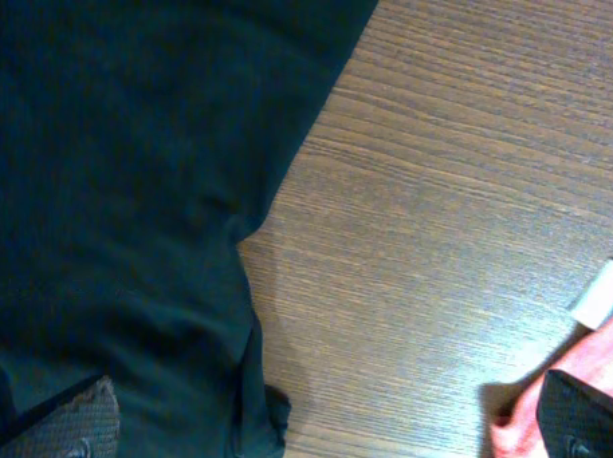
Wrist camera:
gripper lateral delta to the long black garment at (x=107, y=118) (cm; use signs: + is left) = 9.9
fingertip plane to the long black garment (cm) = 12.6
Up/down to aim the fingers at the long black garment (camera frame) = up
